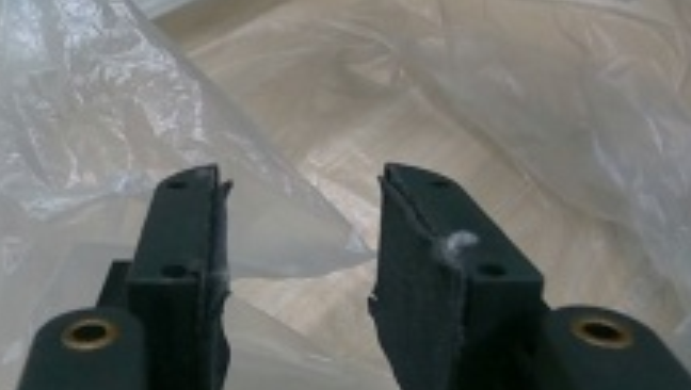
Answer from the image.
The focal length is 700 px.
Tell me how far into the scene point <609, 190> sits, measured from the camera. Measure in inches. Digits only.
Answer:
10.3
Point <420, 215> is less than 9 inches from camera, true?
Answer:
Yes.
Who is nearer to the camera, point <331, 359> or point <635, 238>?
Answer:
point <331, 359>
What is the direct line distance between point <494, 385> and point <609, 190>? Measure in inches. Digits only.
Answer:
7.8
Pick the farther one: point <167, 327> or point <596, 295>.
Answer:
point <596, 295>
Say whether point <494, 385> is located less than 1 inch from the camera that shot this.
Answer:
No.
